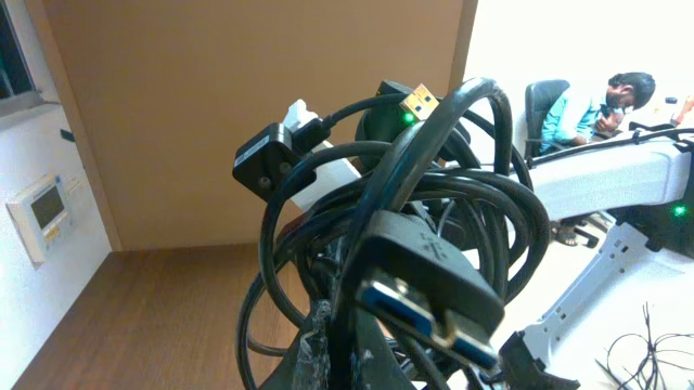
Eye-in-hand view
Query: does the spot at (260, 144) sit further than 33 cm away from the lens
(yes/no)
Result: no
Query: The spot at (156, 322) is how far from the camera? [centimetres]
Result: The depth is 68.7 cm.
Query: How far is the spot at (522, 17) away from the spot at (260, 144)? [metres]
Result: I'd say 2.602 m.
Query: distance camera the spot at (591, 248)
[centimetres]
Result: Depth: 241.2 cm.
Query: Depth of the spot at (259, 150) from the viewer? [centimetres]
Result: 22.0 cm.
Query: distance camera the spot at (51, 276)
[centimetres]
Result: Maybe 66.0 cm.
